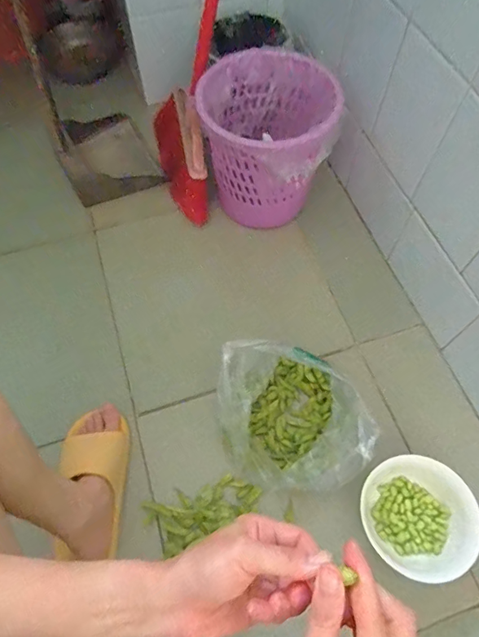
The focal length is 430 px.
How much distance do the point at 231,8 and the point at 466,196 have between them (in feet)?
2.249

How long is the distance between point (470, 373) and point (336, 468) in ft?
0.930

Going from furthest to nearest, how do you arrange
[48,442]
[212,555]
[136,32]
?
[136,32] > [48,442] > [212,555]

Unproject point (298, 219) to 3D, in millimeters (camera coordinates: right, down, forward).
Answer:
(120, -203, 874)

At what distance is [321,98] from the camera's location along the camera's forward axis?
2.562 feet

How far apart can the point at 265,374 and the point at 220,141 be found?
1.267 feet

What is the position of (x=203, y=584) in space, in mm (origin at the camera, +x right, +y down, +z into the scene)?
(-23, 167, 265)

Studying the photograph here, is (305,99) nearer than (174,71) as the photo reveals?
Yes

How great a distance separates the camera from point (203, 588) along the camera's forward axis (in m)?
0.265

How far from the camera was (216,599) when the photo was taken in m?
0.267

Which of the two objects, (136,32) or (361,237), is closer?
(361,237)

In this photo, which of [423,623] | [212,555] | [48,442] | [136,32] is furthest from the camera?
[136,32]

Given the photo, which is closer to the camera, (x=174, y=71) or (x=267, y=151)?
(x=267, y=151)

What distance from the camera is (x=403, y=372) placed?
717mm

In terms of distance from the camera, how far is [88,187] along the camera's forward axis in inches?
34.68

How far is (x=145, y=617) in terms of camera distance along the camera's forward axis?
27.2cm

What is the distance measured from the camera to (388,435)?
66.6 centimetres

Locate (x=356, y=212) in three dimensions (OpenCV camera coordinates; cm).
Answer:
(23.1, -21.0, 84.6)

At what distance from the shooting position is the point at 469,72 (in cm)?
52.4

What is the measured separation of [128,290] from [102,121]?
17.15 inches

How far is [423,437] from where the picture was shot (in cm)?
67.5

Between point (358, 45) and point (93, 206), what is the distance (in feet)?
1.883

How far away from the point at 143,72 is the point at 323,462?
93.0 centimetres
